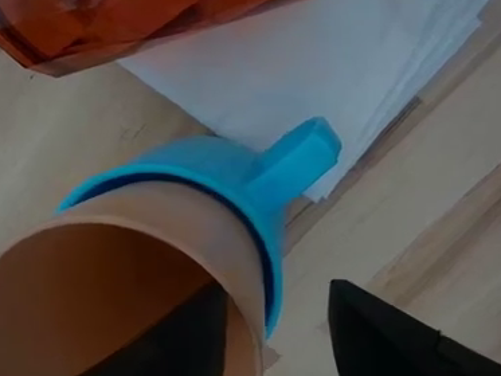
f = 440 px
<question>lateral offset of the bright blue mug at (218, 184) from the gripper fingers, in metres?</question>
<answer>Left by 0.019 m</answer>
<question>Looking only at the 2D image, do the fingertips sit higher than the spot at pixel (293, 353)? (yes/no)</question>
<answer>Yes</answer>
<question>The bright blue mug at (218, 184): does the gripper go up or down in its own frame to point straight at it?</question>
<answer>Up</answer>
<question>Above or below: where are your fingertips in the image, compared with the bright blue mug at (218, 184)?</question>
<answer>Below</answer>
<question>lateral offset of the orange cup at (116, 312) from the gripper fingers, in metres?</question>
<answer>Left by 0.060 m</answer>
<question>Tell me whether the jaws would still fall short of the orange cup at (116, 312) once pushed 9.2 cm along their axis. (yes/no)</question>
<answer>No</answer>
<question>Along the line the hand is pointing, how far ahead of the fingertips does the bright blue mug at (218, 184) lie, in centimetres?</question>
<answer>4.0 cm</answer>
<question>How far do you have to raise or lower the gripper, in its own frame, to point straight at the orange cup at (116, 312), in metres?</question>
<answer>Down by 0.031 m</answer>
